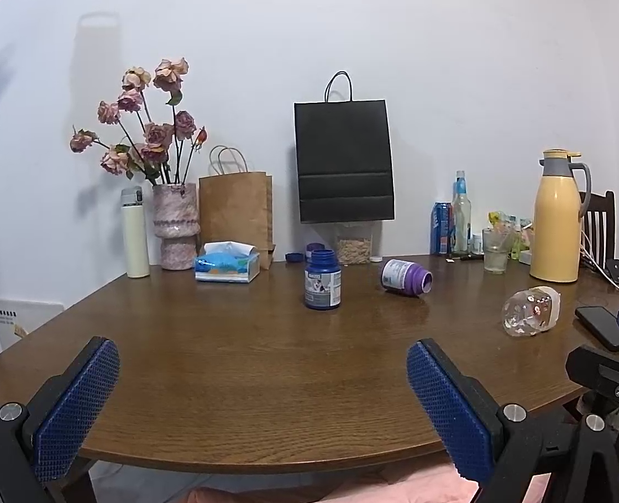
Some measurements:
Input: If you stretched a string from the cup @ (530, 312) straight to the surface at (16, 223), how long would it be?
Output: 57.6 inches
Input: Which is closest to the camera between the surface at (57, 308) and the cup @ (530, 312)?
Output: the cup @ (530, 312)
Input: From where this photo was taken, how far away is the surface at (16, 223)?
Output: 34.9 inches
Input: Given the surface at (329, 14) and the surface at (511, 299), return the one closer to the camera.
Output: the surface at (511, 299)
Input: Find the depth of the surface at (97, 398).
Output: 3.2 inches
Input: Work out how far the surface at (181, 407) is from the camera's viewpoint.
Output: 11.6 inches
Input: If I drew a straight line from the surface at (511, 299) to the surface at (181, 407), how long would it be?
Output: 18.0 inches
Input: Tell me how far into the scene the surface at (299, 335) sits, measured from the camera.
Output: 18.9 inches
